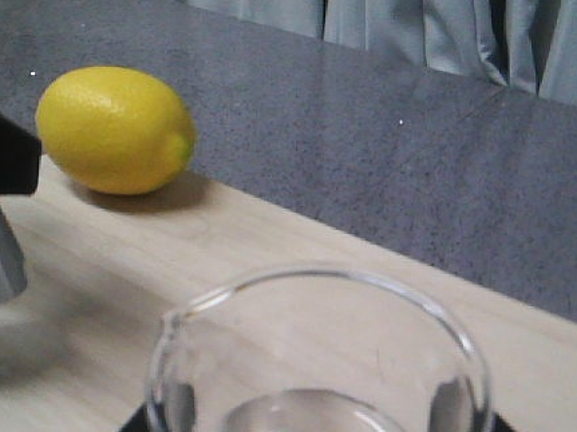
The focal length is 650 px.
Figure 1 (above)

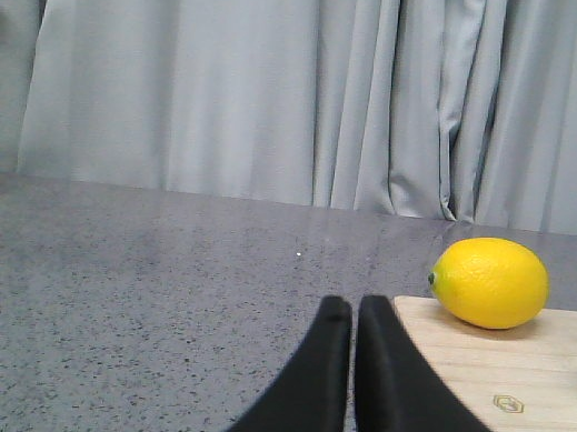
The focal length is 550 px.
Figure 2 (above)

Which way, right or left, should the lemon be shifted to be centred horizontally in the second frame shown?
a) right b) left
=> b)
